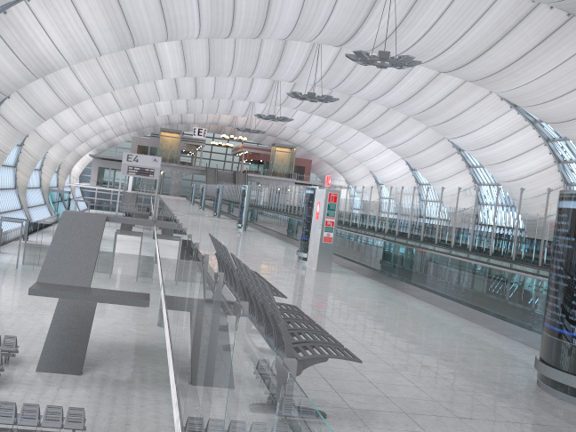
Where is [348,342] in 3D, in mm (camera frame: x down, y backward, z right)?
(1382, -8695, 653)

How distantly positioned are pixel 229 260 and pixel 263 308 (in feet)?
7.67

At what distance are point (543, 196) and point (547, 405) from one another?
24.0ft

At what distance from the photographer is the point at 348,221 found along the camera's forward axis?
26.2 metres

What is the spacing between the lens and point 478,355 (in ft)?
29.5

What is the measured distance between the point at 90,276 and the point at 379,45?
2981cm

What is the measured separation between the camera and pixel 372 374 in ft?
23.5

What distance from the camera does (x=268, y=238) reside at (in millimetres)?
28777

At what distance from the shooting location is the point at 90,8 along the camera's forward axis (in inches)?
1655

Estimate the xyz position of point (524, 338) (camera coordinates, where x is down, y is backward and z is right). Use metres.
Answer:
(1.57, -10.30, 3.05)

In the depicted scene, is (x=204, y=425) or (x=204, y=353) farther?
(x=204, y=353)

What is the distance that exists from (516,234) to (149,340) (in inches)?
844

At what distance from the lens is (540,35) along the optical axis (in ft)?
149

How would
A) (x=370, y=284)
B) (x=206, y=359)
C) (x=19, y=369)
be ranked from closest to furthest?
(x=206, y=359), (x=370, y=284), (x=19, y=369)

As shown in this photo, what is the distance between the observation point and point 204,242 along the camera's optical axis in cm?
2236

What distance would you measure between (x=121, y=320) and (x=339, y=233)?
1843 centimetres

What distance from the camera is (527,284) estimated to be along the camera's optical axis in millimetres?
10599

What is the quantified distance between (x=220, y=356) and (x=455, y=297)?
397 inches

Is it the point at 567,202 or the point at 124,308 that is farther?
the point at 124,308

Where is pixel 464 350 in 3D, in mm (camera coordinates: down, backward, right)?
(1542, -9170, 2022)

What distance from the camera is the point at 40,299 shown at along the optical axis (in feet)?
129

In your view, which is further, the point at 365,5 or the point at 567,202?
the point at 365,5

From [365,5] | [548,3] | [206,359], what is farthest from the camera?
[365,5]
